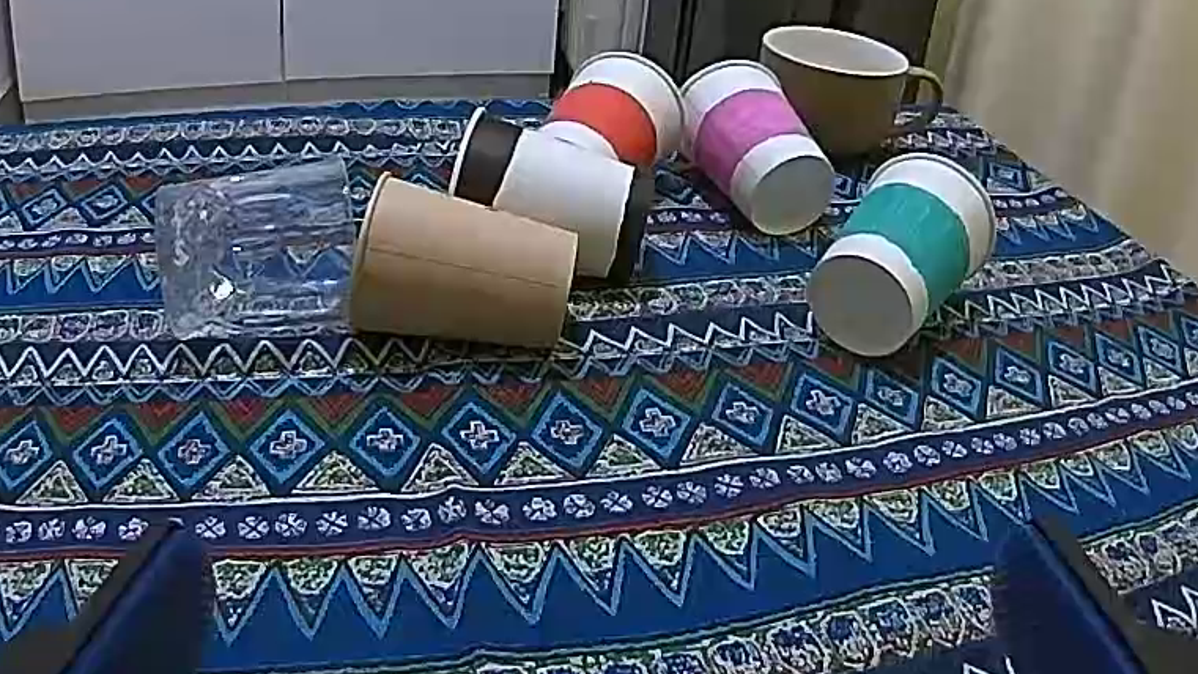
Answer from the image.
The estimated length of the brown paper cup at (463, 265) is 8.7 cm.
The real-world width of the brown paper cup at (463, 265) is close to 5.7 cm.
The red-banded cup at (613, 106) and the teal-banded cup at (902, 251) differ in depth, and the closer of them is the teal-banded cup.
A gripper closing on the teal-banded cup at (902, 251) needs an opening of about 6.1 cm.
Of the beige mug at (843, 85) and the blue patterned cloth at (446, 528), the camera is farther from the beige mug.
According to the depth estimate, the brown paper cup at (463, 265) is 38.5 cm from the camera.
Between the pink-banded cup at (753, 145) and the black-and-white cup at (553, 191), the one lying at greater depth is the pink-banded cup.
